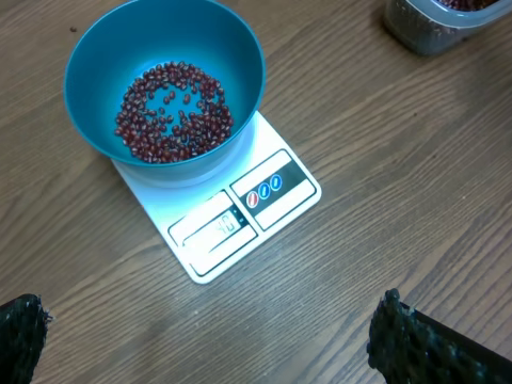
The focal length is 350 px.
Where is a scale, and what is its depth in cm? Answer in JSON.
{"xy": [218, 209], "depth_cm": 33.2}
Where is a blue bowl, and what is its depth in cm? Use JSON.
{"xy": [154, 32], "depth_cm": 33.7}
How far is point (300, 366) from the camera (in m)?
0.305
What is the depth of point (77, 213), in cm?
36.0
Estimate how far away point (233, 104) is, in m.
0.341
